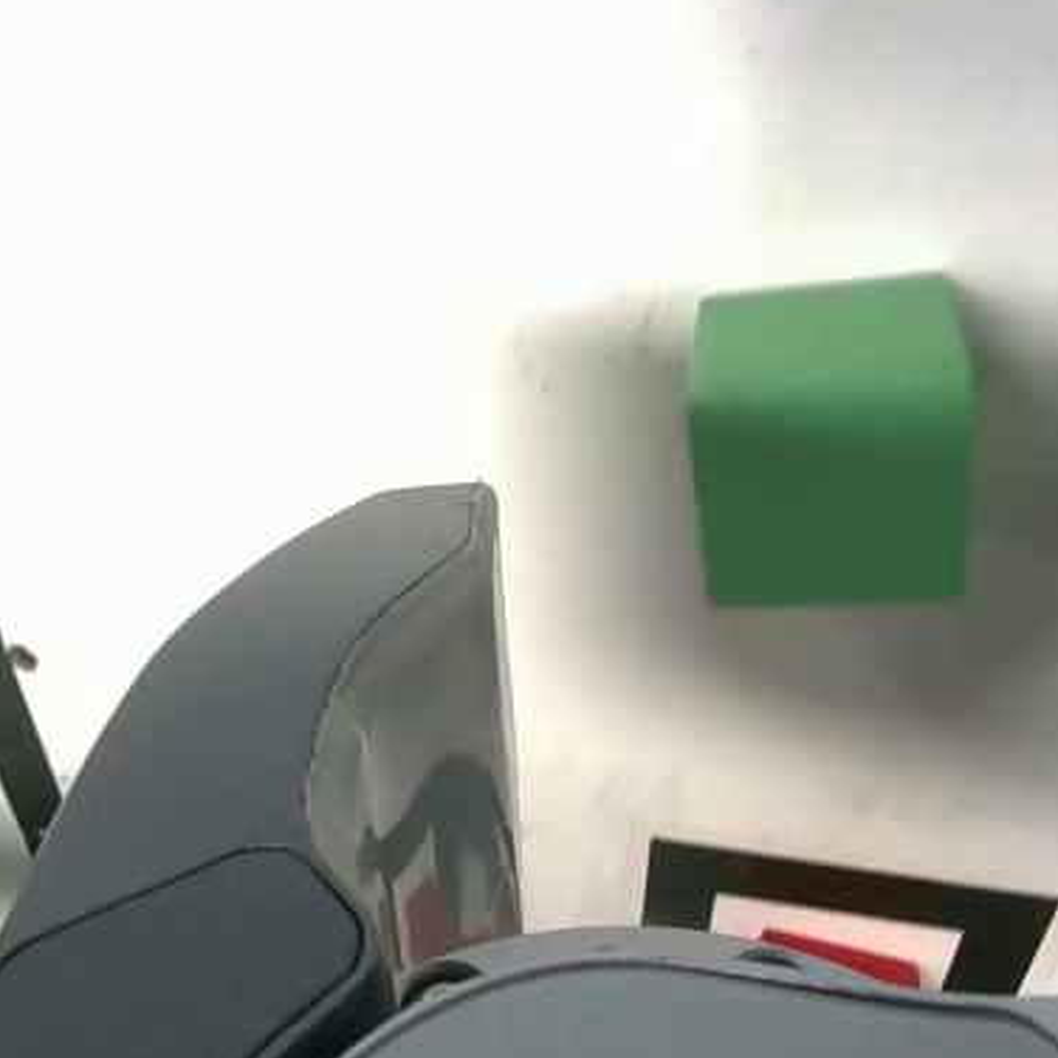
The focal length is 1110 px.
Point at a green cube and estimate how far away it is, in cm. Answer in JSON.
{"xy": [830, 438], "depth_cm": 16.2}
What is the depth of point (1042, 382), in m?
0.190
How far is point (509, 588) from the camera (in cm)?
24.1
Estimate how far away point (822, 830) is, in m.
0.264
